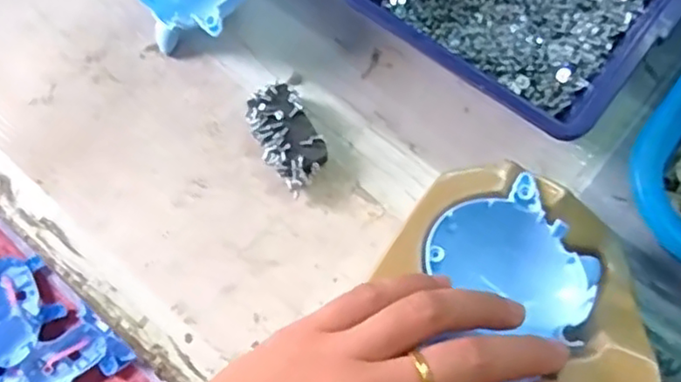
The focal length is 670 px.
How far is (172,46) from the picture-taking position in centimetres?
38.8

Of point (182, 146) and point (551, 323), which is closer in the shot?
point (551, 323)

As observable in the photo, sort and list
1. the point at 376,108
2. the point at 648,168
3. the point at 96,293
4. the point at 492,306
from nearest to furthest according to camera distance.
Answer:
the point at 492,306
the point at 648,168
the point at 96,293
the point at 376,108

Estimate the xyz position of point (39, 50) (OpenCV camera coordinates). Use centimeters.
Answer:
(-17.3, -8.1, 38.5)

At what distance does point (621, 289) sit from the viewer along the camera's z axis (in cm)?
30.3

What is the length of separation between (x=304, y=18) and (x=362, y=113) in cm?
7.3

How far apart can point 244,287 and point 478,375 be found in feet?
0.466

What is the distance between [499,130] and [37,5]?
0.282 meters

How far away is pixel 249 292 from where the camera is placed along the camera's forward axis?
0.337 metres

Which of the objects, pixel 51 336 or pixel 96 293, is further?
pixel 51 336

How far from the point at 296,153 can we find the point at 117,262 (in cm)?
10.8

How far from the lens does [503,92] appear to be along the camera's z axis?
315 mm

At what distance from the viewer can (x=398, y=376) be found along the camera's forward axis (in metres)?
0.232

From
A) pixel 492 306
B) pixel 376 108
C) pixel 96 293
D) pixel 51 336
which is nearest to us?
pixel 492 306

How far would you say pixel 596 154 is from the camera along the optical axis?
0.358 meters

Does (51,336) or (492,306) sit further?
(51,336)

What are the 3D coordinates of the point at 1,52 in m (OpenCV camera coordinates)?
(-0.197, -0.080, 0.390)

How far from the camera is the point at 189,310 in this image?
1.103 feet

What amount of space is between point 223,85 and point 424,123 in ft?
0.381

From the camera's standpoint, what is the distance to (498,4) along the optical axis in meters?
0.368

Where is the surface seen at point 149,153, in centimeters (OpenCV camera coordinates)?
(-10.5, -2.0, 36.9)

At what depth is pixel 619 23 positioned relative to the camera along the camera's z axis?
352 millimetres

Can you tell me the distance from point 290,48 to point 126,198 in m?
0.126
